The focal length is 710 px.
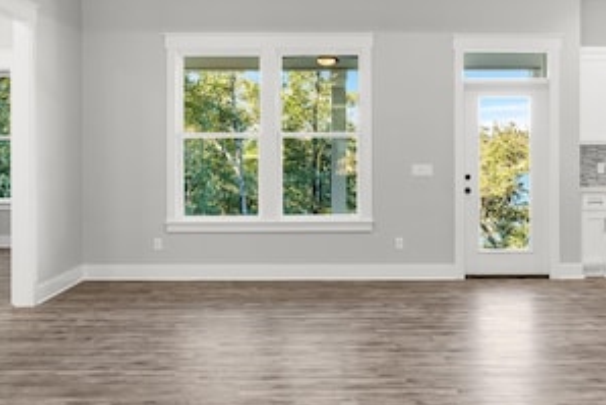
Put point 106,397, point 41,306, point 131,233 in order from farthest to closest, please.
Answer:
point 131,233
point 41,306
point 106,397

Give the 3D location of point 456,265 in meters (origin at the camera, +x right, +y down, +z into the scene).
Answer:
(1.52, 0.61, 6.97)

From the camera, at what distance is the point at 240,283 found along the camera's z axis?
6941 millimetres

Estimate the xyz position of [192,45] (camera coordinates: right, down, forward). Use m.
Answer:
(-1.08, -1.55, 6.94)

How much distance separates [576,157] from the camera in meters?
6.87

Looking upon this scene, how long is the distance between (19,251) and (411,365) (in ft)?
11.7

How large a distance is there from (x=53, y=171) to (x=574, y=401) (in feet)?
15.5

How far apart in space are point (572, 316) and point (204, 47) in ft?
13.7

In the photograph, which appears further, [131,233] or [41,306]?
[131,233]

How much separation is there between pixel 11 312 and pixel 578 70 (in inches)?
220

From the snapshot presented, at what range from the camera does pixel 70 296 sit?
6.42 meters

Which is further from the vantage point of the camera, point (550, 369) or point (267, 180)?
point (267, 180)

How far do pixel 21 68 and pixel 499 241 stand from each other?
473 cm

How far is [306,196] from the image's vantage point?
280 inches

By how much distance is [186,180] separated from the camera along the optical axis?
7186mm

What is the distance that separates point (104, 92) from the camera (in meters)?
7.03

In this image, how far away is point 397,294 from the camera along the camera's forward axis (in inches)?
250

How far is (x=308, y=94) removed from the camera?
7.04 m

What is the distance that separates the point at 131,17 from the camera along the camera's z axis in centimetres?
695

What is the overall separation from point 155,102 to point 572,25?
13.8 ft

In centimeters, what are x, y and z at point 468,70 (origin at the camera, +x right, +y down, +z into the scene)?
(167, -133, 698)

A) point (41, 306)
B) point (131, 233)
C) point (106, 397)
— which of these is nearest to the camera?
point (106, 397)

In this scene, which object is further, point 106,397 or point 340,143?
point 340,143
